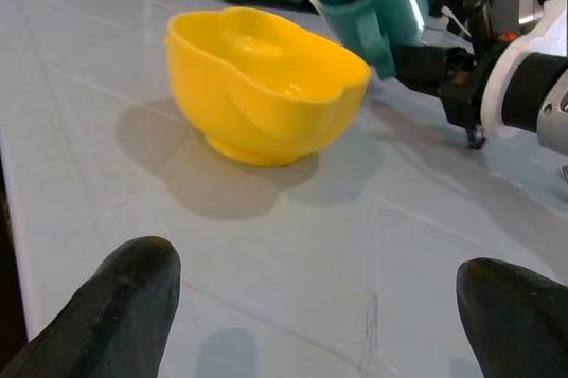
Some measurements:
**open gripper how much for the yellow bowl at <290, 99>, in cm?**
Around 10.0 centimeters, I'd say.

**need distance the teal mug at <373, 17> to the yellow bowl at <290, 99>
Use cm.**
16.9 centimeters or so.

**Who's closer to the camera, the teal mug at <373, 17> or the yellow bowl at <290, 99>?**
The yellow bowl is nearer the lens.

